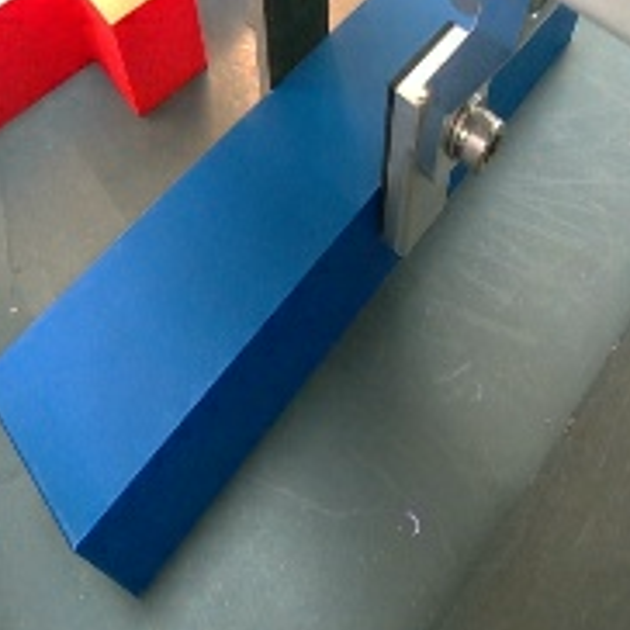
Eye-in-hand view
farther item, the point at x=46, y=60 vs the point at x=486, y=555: the point at x=46, y=60
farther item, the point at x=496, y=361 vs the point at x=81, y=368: the point at x=496, y=361
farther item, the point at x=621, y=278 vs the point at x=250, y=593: the point at x=621, y=278
